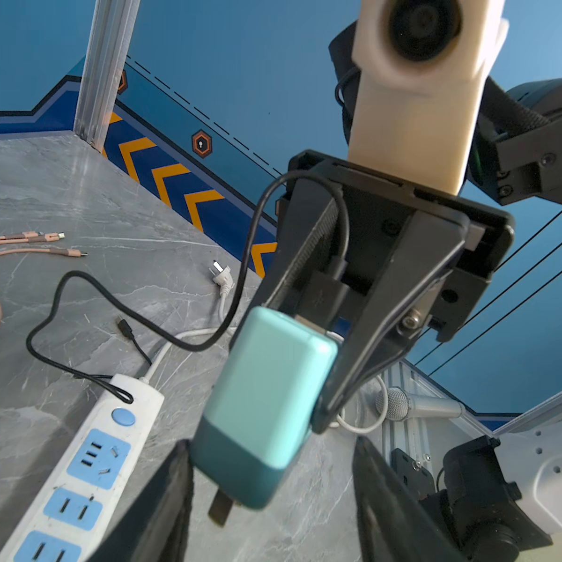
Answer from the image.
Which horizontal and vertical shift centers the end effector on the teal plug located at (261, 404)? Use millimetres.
Left: 4 millimetres and up: 21 millimetres.
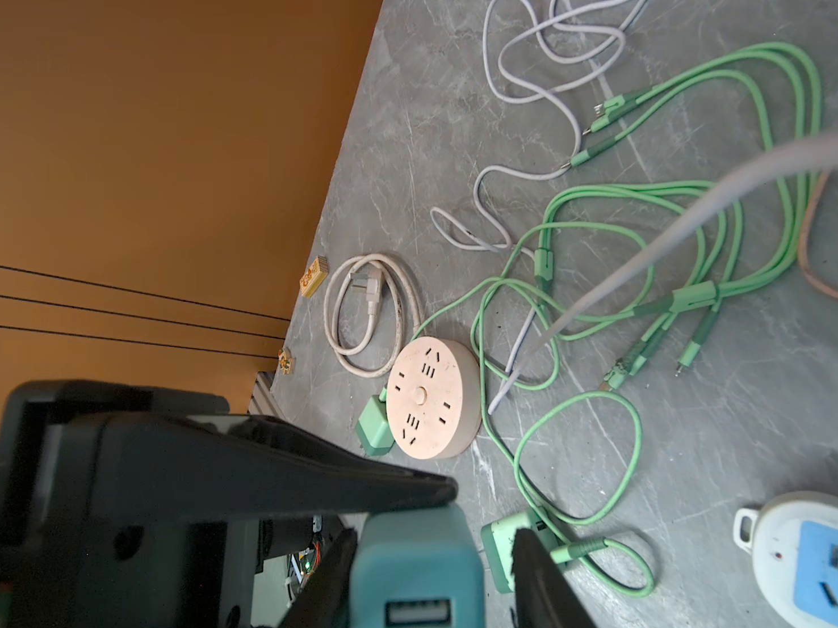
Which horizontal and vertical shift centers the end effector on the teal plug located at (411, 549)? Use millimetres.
Left: 5 millimetres and up: 20 millimetres.
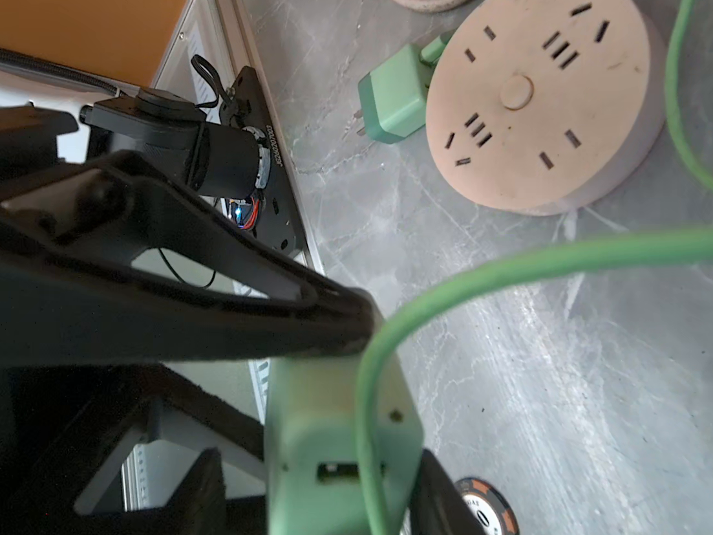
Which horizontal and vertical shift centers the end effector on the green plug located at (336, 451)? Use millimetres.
Right: 3 millimetres and up: 23 millimetres.
